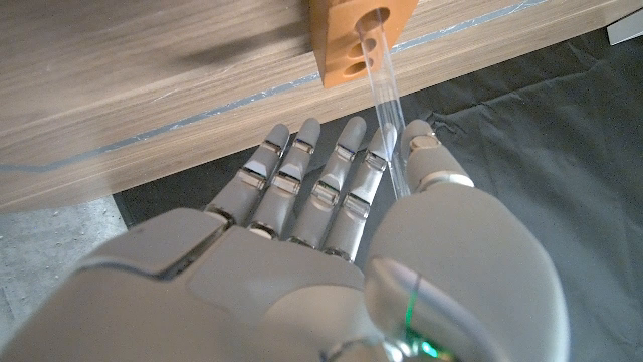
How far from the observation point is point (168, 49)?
151mm

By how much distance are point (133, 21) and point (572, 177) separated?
83.2 cm

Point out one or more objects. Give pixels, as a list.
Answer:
- block [354, 36]
- test tube [383, 85]

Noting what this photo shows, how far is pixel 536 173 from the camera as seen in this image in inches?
21.56

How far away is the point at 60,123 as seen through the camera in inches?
7.52

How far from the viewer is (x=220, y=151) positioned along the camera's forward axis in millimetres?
462

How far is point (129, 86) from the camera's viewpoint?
174mm

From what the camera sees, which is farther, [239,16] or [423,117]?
[423,117]

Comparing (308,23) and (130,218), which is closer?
(308,23)

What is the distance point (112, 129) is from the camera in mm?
229

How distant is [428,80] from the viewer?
18.60 inches

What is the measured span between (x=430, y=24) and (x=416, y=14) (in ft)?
0.129

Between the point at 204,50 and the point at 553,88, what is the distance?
745mm

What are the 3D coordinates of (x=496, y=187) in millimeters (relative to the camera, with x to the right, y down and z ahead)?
(423, -3, 551)

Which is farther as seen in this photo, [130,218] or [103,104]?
[130,218]

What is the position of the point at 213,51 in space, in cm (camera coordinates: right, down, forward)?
(-8.4, -9.5, 16.7)

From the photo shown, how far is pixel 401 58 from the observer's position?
30.2 centimetres

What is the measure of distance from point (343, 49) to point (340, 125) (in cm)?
39.1
